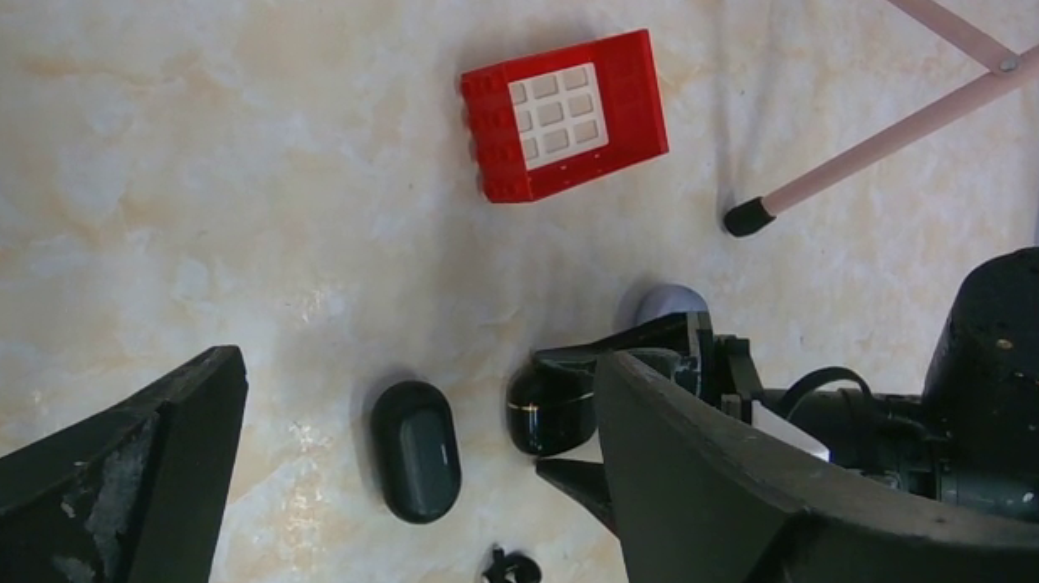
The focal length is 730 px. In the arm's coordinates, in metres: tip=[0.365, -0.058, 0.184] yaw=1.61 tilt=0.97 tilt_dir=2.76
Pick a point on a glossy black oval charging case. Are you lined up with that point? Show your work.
Glossy black oval charging case: at (414, 430)
Spot straight below the gripper: (201, 317)
Offset right in the picture ~ 0.088 m
Offset up in the picture ~ -0.051 m
Picture right, in the arm's axes = (cos(yaw), sin(yaw)) = (cos(1.61), sin(1.61)) = (-0.039, 0.999)
Picture up, in the arm's axes = (-sin(yaw), cos(yaw)) = (-0.999, -0.039)
Move = offset right * picture right + offset up * picture up = 0.088 * (-0.039, 0.999) + (-0.051) * (-0.999, -0.039) = (0.048, 0.090) m
Goal = tip + move = (0.365, -0.058) + (0.048, 0.090) = (0.413, 0.032) m
Length of the move = sqrt(0.048**2 + 0.090**2) = 0.102 m
Lined up (within 0.02 m)? 0.102 >= 0.02, so no
